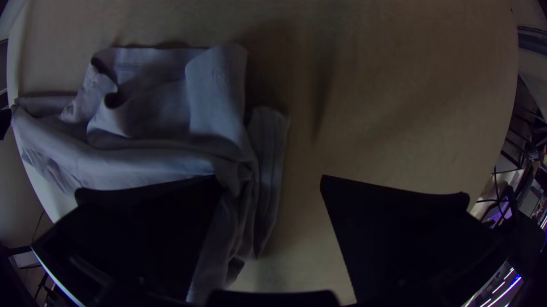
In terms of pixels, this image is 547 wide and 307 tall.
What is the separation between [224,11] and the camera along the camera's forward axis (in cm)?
9.9

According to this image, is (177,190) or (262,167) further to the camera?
(262,167)

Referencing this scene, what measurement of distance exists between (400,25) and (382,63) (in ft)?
0.11

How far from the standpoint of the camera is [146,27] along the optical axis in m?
0.10

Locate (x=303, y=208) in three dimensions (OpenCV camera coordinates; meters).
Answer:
(0.026, 0.065, 0.151)

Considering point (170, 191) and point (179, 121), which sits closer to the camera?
point (170, 191)

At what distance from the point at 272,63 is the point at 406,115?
0.10 m

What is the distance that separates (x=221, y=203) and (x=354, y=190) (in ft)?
0.23

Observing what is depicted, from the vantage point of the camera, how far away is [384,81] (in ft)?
0.36

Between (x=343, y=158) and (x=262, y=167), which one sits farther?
(x=343, y=158)

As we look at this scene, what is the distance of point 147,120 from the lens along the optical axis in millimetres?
105

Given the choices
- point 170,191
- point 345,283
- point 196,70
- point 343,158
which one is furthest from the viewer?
point 345,283

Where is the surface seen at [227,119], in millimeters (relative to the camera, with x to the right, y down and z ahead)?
(-22, -5, 94)

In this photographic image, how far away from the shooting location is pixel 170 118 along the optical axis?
11.0 centimetres

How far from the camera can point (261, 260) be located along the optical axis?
0.610 feet

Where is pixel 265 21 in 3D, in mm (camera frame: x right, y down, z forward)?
(-4, -63, 102)

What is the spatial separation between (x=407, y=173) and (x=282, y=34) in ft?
0.49

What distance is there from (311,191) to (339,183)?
0.197 feet

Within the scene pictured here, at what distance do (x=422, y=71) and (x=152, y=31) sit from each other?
191mm

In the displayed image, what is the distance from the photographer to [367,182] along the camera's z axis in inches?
5.54

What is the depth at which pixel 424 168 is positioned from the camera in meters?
0.14

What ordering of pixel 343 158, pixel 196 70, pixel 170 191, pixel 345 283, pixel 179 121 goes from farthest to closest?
pixel 345 283 > pixel 343 158 > pixel 179 121 > pixel 196 70 > pixel 170 191

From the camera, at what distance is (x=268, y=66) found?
11.2 cm
